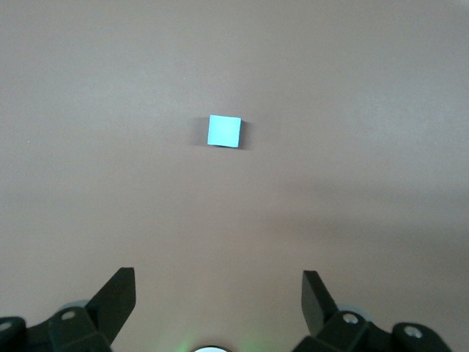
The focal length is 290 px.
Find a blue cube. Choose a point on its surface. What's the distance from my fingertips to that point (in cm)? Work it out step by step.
Where the fingertips would meet: at (218, 286), depth ≈ 16.4 cm
Blue cube: at (223, 127), depth ≈ 55.6 cm
Forward = object depth - fingertip depth = 55.6 - 16.4 = 39.2 cm
Right of the fingertips ≈ -1.5 cm
Down from the fingertips ≈ -16.2 cm
Distance = sqrt(forward^2 + right^2 + down^2) = sqrt(39.2^2 + (-1.5)^2 + (-16.2)^2) = 42.4 cm
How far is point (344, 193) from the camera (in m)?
0.63
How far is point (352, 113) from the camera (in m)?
0.60
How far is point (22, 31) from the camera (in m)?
0.60
